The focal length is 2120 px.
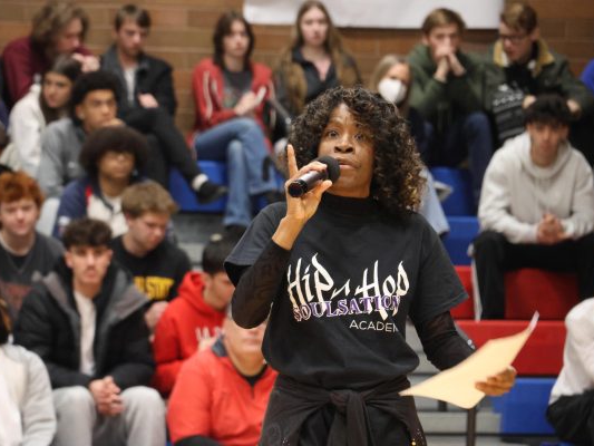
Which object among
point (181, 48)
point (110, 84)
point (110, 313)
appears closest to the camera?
point (110, 313)

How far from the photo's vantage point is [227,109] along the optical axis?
12.9 m

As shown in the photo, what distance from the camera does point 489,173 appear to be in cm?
1086

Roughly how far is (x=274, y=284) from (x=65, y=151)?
23.1 feet

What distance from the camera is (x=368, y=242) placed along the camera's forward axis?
4599mm

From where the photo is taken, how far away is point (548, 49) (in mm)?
13018

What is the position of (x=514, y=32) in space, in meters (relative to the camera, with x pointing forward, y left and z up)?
(12.49, -1.28, 1.12)

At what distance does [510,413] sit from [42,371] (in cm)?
233

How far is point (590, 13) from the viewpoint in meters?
14.5

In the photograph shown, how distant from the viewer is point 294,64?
12.6m

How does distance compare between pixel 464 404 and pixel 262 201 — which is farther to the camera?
pixel 262 201

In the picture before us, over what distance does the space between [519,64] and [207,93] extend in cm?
189

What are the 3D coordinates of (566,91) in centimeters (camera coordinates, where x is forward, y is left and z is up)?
(1238, -157, 76)

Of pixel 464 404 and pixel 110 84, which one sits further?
pixel 110 84

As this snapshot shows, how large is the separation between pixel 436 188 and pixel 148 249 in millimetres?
2431

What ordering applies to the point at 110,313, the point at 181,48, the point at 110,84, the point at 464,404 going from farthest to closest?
1. the point at 181,48
2. the point at 110,84
3. the point at 110,313
4. the point at 464,404

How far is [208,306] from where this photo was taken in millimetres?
9301

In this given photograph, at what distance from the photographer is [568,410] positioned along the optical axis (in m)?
8.83

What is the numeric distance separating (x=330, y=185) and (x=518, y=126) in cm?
820

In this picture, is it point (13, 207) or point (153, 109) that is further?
point (153, 109)

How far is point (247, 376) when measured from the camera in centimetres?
837

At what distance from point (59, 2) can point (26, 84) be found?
56 cm

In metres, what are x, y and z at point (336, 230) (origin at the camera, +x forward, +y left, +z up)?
(4.61, -0.08, -0.02)
